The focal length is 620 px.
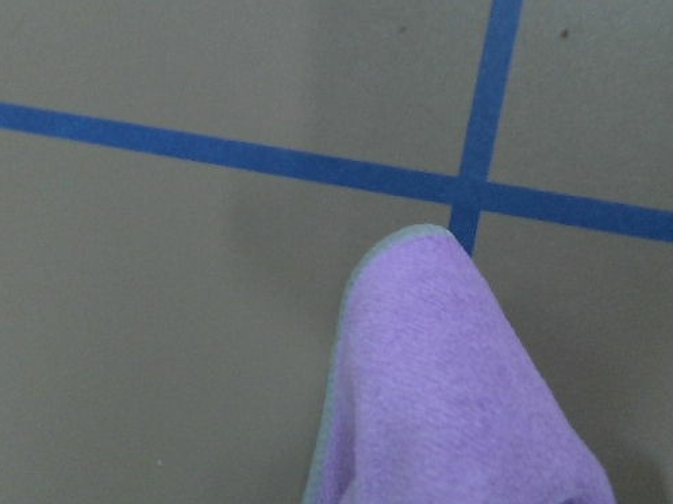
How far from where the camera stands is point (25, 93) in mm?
247

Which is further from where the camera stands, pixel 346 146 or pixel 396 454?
pixel 346 146

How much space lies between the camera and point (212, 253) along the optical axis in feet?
0.770

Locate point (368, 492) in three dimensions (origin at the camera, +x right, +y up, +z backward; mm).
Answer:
(8, -61, -159)

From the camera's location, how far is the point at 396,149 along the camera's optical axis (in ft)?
0.715

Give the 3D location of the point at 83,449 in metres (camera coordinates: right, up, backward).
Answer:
(-0.100, -0.078, -0.251)

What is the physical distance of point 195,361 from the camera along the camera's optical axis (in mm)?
239

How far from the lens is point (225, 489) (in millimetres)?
239

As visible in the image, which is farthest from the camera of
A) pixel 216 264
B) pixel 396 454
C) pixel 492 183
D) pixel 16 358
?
pixel 16 358

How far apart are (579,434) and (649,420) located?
2.3 cm

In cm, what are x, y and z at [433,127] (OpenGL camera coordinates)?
(3.3, 4.3, -21.5)

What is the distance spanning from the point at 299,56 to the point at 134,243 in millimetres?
94

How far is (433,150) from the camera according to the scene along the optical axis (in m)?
0.215

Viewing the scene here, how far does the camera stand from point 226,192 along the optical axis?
0.761 feet

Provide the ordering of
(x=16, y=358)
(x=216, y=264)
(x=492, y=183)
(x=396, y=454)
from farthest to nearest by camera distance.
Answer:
(x=16, y=358) → (x=216, y=264) → (x=492, y=183) → (x=396, y=454)

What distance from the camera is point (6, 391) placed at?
257mm

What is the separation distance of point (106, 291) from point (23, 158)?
62mm

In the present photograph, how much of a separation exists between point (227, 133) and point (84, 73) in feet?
0.204

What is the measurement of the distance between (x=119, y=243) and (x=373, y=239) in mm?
98

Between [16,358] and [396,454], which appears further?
[16,358]

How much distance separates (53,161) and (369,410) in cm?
16.2

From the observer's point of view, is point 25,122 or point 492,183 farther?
point 25,122

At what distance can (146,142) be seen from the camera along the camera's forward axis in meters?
0.237
